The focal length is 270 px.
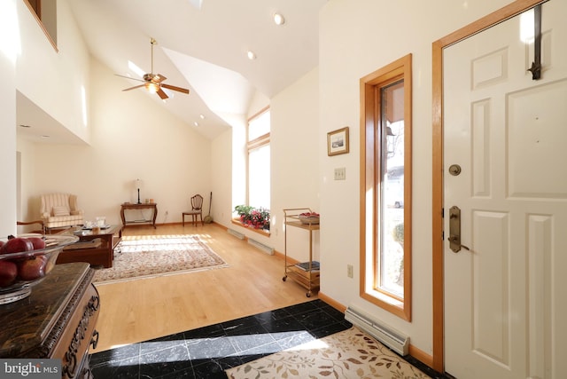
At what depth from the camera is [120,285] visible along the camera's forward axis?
323 cm

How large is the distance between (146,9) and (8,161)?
3344 mm

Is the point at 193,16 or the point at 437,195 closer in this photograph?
the point at 437,195

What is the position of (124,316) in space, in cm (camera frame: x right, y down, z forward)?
(-146, 117, 245)

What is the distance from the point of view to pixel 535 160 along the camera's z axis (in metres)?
1.29

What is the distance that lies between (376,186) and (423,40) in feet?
3.61

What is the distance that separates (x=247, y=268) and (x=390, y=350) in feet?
7.73

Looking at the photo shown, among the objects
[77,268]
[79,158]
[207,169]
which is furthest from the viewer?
[207,169]

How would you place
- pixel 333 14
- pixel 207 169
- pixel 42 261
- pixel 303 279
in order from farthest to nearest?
pixel 207 169
pixel 303 279
pixel 333 14
pixel 42 261

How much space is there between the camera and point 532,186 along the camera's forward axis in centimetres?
130

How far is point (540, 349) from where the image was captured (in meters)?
1.27

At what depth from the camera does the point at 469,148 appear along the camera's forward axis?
5.03 feet

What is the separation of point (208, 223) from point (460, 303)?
24.9ft

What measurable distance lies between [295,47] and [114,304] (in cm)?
349

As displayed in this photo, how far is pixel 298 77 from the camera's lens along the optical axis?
3.85 m

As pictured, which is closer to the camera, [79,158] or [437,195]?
[437,195]

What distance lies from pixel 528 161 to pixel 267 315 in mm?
2210

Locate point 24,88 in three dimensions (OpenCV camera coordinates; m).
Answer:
(-2.78, -1.08, 2.85)

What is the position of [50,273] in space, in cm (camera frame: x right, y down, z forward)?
(-85, 31, 97)

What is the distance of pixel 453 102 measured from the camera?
63.2 inches

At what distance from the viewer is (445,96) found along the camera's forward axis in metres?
1.64

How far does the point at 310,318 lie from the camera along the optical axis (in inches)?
94.7

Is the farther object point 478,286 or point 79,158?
point 79,158
